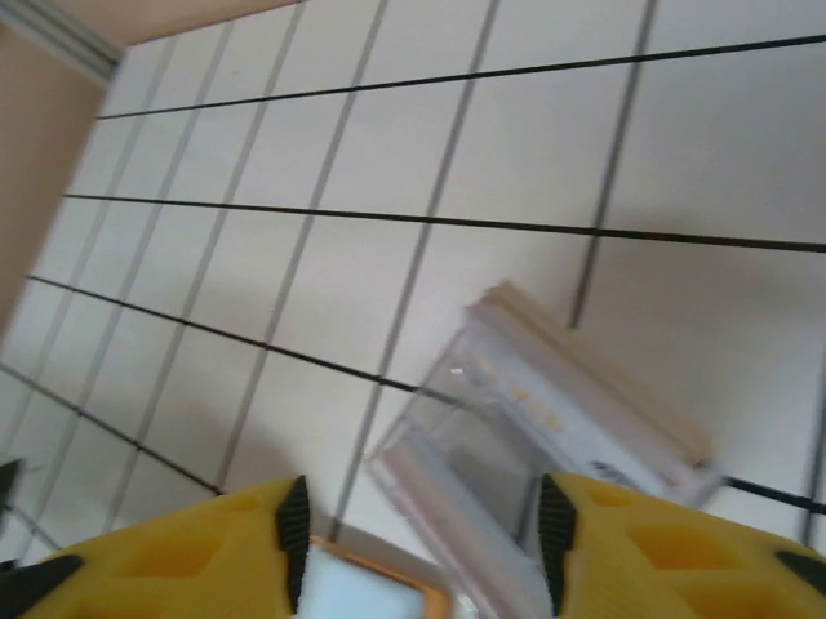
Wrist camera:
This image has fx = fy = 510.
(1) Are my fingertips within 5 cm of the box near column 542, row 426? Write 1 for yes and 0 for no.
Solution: 0
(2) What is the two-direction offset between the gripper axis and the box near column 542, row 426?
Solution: 4.5 cm to the right, then 4.7 cm down
